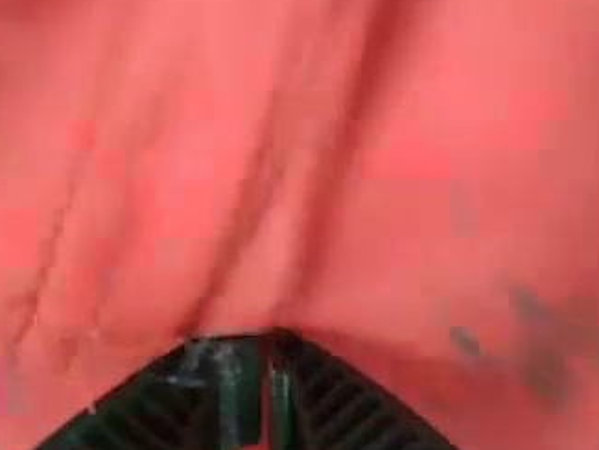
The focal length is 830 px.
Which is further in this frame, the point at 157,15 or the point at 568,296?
the point at 568,296

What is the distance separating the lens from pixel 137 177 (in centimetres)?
12.7

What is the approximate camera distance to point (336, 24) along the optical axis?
0.408ft

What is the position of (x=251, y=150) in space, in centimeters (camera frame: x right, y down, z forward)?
(-0.7, -1.1, 12.7)

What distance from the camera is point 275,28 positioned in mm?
123

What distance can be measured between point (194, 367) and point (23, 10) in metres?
0.058

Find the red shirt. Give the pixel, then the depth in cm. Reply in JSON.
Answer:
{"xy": [358, 43], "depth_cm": 12.6}

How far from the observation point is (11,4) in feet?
0.400

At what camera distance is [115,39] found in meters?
0.122

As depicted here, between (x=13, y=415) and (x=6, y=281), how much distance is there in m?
0.024

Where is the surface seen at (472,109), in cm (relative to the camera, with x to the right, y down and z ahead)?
(2.7, -1.8, 13.0)

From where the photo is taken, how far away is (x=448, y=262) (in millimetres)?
137

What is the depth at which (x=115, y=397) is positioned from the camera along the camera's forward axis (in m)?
0.109

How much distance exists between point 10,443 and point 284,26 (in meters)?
0.083

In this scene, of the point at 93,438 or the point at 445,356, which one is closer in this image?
the point at 93,438

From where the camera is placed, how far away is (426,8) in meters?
0.125
